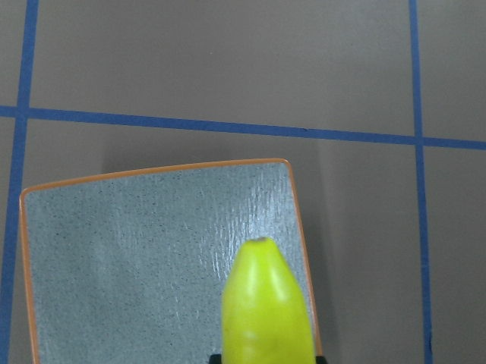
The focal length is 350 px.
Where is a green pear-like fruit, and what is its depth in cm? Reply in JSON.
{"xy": [267, 329], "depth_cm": 14.0}
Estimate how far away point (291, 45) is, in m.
0.378
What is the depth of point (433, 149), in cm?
40.0
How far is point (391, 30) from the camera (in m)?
0.404
